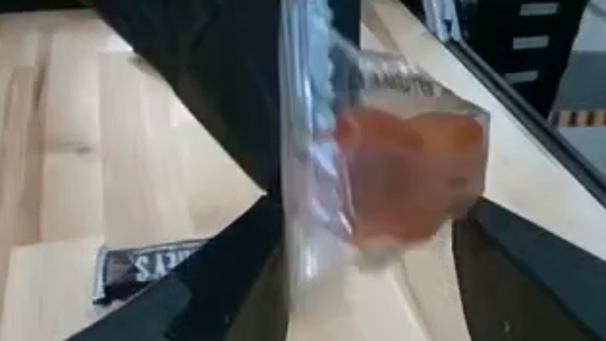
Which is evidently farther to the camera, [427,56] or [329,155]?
[427,56]

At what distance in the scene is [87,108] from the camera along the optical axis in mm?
409

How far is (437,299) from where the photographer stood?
0.989ft

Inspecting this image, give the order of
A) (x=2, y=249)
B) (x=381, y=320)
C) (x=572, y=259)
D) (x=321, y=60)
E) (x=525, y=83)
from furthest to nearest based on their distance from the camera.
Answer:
(x=525, y=83)
(x=2, y=249)
(x=381, y=320)
(x=321, y=60)
(x=572, y=259)

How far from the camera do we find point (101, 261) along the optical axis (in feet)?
0.98

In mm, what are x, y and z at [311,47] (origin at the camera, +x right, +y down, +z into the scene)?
(1, -20, 99)

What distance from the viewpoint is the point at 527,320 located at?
0.08 m

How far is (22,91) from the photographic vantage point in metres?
0.42

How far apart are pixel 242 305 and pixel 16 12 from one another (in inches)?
20.44

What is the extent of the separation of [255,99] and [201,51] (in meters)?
0.01

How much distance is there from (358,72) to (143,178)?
0.908ft

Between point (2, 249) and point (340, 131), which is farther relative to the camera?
point (2, 249)

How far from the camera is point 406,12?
1.872ft

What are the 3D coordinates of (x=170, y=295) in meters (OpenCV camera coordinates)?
(-0.014, 0.014, 0.070)

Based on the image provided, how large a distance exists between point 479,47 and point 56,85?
445 millimetres

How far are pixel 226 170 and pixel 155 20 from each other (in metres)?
0.25

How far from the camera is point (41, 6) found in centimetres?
51.5

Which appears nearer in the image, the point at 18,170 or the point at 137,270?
the point at 137,270

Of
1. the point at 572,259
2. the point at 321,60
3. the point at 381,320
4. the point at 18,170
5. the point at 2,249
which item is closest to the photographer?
the point at 572,259

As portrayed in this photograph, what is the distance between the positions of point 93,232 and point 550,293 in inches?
11.22

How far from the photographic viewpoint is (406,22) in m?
0.55

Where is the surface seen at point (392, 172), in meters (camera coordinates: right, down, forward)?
(0.014, 0.000, 0.094)

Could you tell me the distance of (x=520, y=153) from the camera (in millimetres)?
400
